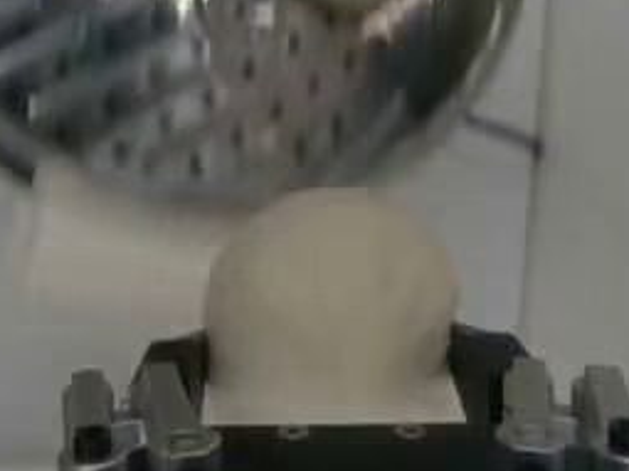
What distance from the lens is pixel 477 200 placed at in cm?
60.8

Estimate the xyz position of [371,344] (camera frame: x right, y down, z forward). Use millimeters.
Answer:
(15, 28, 216)

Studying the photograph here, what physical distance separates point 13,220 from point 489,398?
0.36 metres

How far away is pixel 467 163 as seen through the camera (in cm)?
60.6

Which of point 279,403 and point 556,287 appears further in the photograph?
point 556,287

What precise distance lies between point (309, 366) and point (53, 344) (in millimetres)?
312

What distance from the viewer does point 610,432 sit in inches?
6.44

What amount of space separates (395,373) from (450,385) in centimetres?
1.6

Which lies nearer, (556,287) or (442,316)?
(442,316)

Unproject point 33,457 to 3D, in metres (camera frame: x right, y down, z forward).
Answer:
(-0.162, 0.127, 0.474)

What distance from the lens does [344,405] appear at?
8.36 inches

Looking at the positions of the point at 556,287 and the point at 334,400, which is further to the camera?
the point at 556,287

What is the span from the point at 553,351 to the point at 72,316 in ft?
1.11

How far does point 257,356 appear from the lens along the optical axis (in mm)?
217

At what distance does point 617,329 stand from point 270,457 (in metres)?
0.45

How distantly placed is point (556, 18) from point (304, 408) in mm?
524

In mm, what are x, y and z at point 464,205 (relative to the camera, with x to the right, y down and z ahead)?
(111, -23, 604)

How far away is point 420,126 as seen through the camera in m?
0.35

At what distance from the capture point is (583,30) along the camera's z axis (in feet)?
2.09

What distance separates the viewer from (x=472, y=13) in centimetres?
36.0

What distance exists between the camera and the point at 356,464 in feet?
0.52
